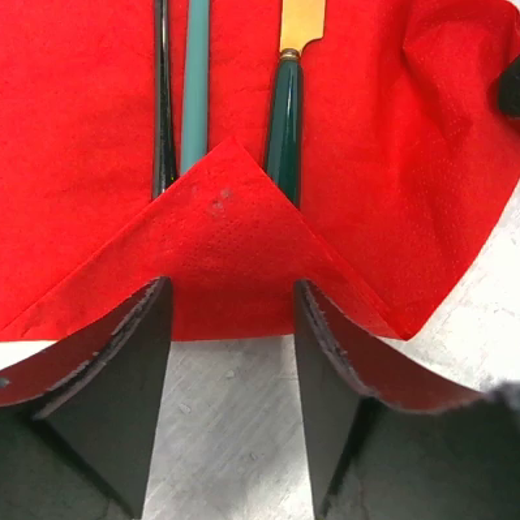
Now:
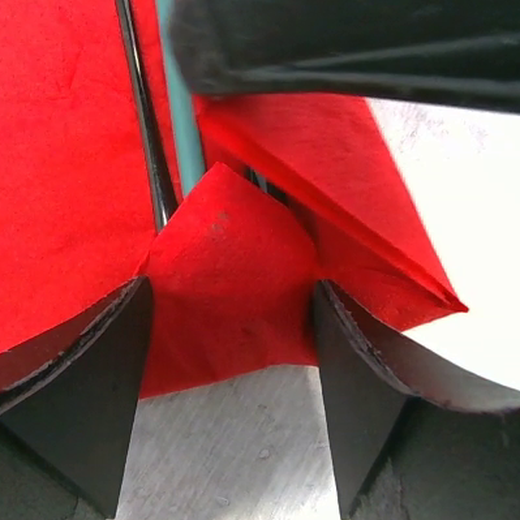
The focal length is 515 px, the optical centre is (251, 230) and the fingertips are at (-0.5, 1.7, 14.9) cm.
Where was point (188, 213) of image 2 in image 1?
[190, 184]
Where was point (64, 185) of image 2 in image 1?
[76, 136]
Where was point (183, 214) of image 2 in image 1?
[184, 184]
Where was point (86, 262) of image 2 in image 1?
[84, 207]
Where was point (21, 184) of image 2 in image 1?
[38, 129]
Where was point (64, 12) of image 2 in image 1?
out of view
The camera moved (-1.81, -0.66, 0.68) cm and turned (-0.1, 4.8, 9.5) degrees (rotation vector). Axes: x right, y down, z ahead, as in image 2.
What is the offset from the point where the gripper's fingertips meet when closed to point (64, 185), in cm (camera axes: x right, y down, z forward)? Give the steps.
Same point in image 1: (76, 136)
Lens distortion: small
Corrected for the turn = (76, 136) rotated by (0.1, -4.8, -9.5) degrees = (13, 167)
Disparity in x = 13 - 64 = -51 px
Pixels from centre = 13 - 251 = -238 px
Depth = (focal length * move right - pixels from centre * move ahead) / disparity = (515 * (-1.81) - (-238) * 0.68) / (-51) = (-932.15 - (-161.84)) / (-51) = -770.31 / (-51) = 15.1 cm
Right of the camera = (x - centre x) * depth / focal length = (64 - 251) * 15.1 / 515 = -5.5 cm
Down from the camera = (y - centre y) * depth / focal length = (185 - 230) * 15.1 / 515 = -1.3 cm
Offset = (right, down, depth) - fingertips = (-5.5, -1.3, 15.1) - (-0.5, 1.7, 14.9) = (-5.0, -3.0, 0.2) cm
If I closed now, would that point be between the fingertips? no
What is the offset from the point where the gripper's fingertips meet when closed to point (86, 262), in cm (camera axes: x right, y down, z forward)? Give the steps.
Same point in image 1: (84, 207)
Lens distortion: small
Corrected for the turn = (84, 207) rotated by (0.1, -4.8, -9.5) degrees = (33, 238)
Disparity in x = 33 - 86 = -53 px
Pixels from centre = 33 - 251 = -218 px
Depth = (focal length * move right - pixels from centre * move ahead) / disparity = (515 * (-1.81) - (-218) * 0.68) / (-53) = (-932.15 - (-148.24)) / (-53) = -783.91 / (-53) = 14.8 cm
Right of the camera = (x - centre x) * depth / focal length = (86 - 251) * 14.8 / 515 = -4.7 cm
Down from the camera = (y - centre y) * depth / focal length = (262 - 230) * 14.8 / 515 = 0.9 cm
Offset = (right, down, depth) - fingertips = (-4.7, 0.9, 14.8) - (-0.5, 1.7, 14.9) = (-4.2, -0.8, -0.1) cm
If I closed now, would that point be between the fingertips? maybe
